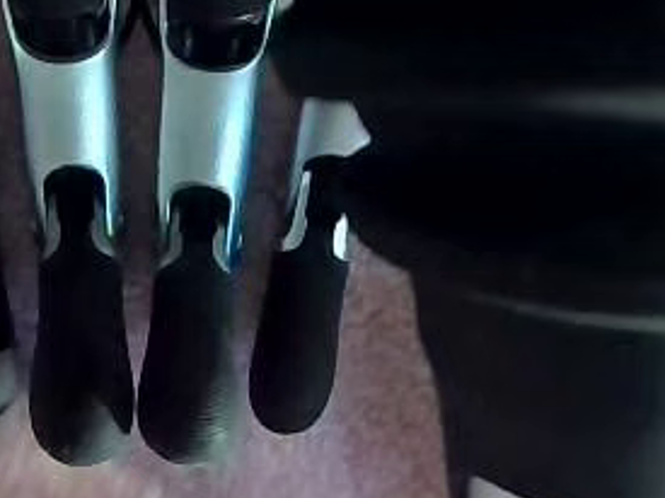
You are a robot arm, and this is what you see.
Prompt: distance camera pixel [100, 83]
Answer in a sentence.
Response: Pixel [100, 83] sits 11.6cm from the camera.

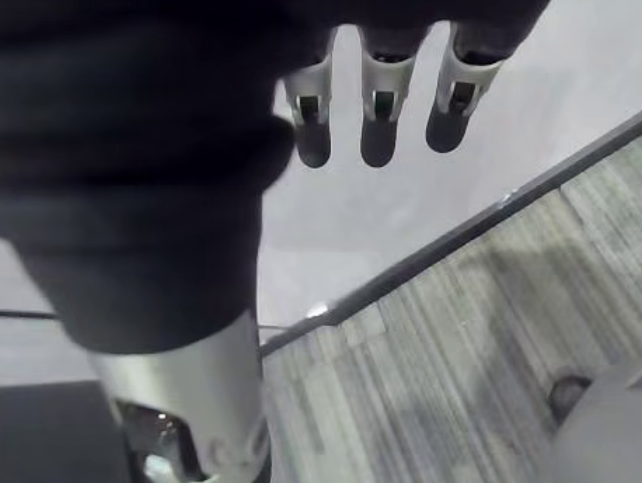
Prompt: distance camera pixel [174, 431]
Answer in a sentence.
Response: Pixel [174, 431] sits 7.4cm from the camera.

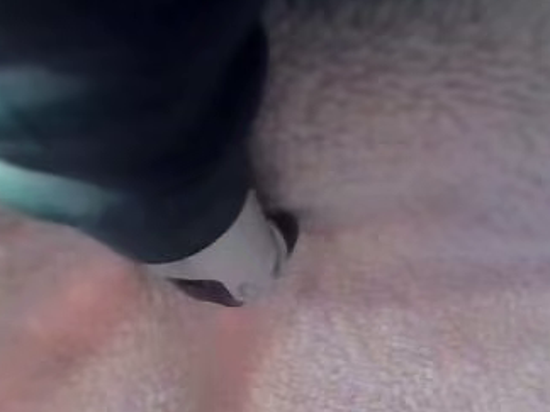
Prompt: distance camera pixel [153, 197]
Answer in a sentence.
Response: Pixel [153, 197] sits 7.5cm from the camera.

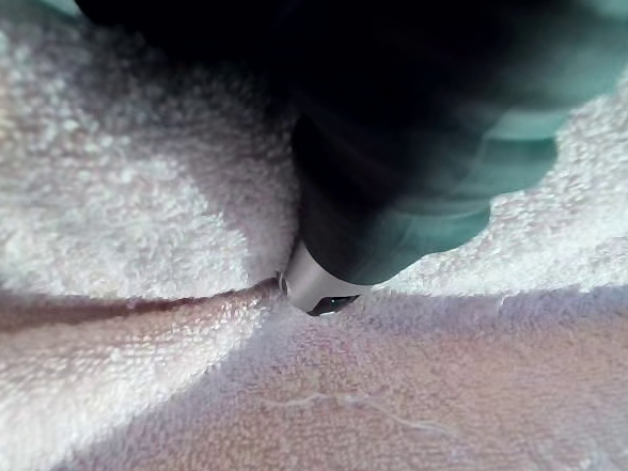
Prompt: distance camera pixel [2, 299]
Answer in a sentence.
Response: Pixel [2, 299] sits 8.6cm from the camera.

